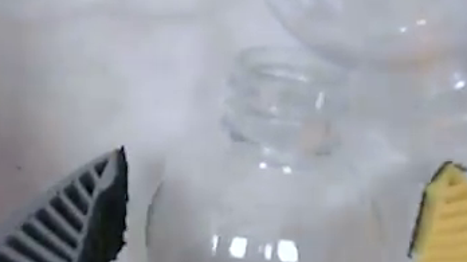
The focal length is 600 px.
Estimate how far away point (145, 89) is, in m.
0.133
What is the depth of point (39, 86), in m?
0.136
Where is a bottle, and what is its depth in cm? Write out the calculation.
Position in the image: (267, 243)
Edge pixels: (147, 218), (381, 236)
Apparent size = √((381 - 147)² + (236 - 218)²) = 235 px
Real size ≈ 5.3 cm
Distance = focal length · real size / apparent size = 600 · 5.3 / 235 = 13.5 cm
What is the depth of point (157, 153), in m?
0.138
